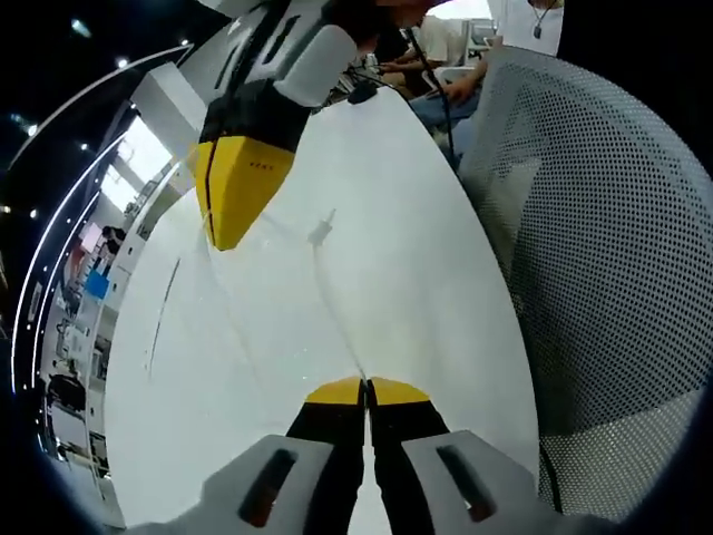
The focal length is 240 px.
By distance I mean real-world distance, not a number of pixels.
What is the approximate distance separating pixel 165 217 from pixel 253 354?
99.3 centimetres

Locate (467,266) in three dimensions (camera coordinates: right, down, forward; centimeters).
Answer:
(9.1, -0.2, 19.3)

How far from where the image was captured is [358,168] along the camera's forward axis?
12.93 inches

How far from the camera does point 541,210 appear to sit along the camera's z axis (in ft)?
0.48

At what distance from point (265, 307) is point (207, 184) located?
0.20 metres

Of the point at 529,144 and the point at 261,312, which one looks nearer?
the point at 529,144

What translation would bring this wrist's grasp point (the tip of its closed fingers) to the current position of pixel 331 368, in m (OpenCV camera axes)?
(-0.025, 0.035, 0.066)

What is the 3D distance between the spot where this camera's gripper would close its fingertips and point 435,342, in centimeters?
7.6

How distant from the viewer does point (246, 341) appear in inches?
9.40

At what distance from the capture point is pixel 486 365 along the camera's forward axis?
0.15m

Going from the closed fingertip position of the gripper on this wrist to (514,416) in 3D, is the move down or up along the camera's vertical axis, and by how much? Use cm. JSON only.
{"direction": "down", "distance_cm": 5.4}

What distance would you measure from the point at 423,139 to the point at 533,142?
20.6cm

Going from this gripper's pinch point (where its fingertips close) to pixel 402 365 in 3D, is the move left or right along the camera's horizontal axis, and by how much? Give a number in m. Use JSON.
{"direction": "right", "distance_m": 0.033}

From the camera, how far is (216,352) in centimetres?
24.8

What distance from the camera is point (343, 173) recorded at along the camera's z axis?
0.34 metres

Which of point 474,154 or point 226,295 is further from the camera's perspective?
point 226,295

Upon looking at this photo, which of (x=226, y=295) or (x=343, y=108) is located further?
(x=343, y=108)

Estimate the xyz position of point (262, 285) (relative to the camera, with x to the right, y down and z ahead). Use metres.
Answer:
(-0.125, 0.020, 0.274)

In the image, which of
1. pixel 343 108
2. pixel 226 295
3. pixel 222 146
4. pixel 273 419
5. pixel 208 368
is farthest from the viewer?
pixel 343 108

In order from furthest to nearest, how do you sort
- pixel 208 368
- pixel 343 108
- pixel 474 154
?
pixel 343 108
pixel 208 368
pixel 474 154

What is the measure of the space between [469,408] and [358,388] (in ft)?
0.33

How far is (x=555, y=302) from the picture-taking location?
144 millimetres

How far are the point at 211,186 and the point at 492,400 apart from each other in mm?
205

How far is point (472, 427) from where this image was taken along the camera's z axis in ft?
0.42

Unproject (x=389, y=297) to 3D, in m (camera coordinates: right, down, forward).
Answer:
(0.023, 0.024, 0.207)

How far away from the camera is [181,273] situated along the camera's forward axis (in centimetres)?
40.0

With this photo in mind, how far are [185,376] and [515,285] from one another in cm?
43.7
